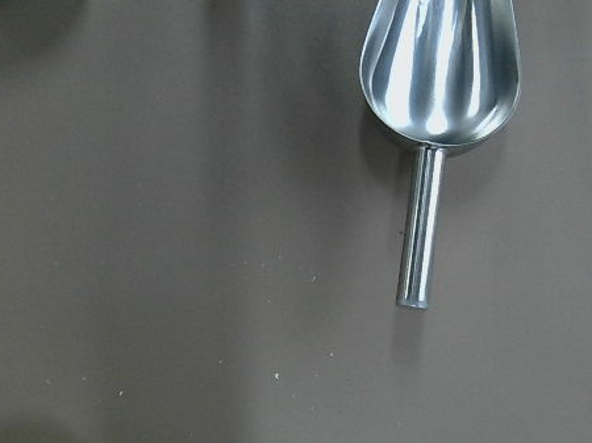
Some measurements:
What distance separates the point at (98, 204) from the point at (201, 137), in inches? Answer: 3.1 in.
How far from the camera would you say the point at (497, 184) is, in inches? Answer: 15.4 in.
Depth of the point at (201, 137) from the viewer, in inches? Answer: 15.9 in.
How much distance separates the camera from the point at (565, 187), in inches? Answer: 15.3 in.
Find the depth of the point at (179, 61). (Unit: inches) Answer: 16.1 in.
How far is the point at (565, 187) to the point at (363, 193), in inches? Answer: 5.2 in.
